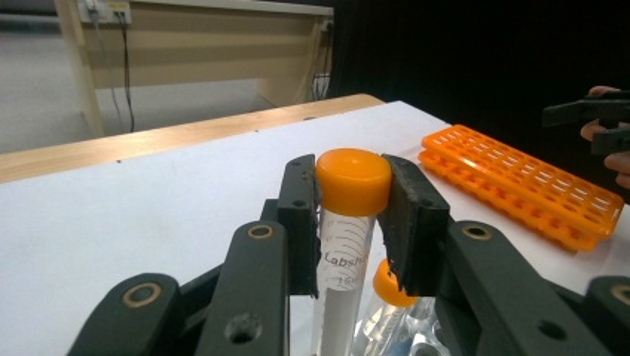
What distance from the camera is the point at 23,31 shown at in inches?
115.71

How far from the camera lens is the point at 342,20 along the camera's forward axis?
4.943ft

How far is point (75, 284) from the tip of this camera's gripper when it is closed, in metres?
0.26

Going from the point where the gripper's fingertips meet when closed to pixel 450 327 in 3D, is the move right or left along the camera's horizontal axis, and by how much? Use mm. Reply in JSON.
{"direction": "right", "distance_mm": 20}

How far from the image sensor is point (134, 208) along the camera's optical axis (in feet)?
1.09

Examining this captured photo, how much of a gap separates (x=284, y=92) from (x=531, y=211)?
1.94 m

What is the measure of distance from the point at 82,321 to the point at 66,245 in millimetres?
83

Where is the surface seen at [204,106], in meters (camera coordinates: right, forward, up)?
(-0.739, 2.149, 0.483)

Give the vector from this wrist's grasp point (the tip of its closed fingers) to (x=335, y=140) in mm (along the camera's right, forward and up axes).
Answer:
(23, 425, 65)

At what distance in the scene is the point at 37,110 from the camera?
1794 millimetres

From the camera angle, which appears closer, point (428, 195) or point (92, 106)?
point (428, 195)

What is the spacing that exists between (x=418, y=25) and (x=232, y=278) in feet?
5.04

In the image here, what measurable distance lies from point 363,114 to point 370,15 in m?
1.03

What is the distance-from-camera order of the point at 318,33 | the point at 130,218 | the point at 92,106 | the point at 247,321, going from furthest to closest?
the point at 318,33
the point at 92,106
the point at 130,218
the point at 247,321

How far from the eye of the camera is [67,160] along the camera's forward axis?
406 mm

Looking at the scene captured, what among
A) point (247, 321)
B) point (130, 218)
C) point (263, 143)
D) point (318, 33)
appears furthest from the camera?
point (318, 33)

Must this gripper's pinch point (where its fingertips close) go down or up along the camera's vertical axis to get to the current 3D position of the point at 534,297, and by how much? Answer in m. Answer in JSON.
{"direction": "down", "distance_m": 0.018}

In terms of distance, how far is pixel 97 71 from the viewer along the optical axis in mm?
1332

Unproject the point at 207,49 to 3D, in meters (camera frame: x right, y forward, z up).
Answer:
(-0.526, 1.569, 0.629)

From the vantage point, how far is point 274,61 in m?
1.84

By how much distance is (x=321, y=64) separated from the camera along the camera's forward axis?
6.465 feet

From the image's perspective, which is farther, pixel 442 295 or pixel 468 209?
pixel 468 209

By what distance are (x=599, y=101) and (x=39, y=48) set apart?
11.830ft

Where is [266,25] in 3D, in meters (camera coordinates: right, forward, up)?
(-0.254, 1.689, 0.802)

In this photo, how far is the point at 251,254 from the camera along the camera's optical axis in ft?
0.21

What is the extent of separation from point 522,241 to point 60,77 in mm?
2817

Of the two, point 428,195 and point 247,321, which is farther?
point 428,195
